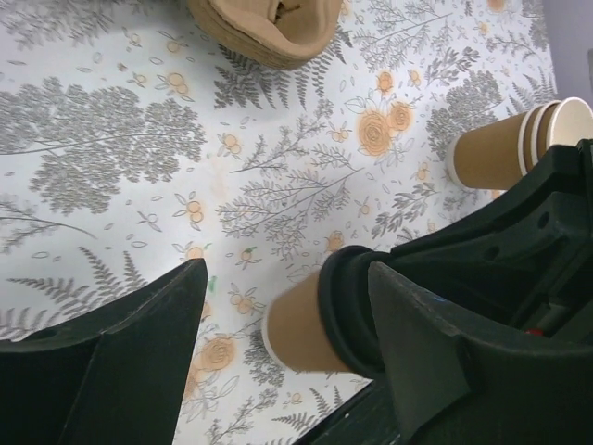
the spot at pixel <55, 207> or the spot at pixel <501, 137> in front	spot at pixel <55, 207>
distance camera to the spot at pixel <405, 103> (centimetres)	38.4
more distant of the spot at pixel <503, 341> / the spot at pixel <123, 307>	spot at pixel <123, 307>
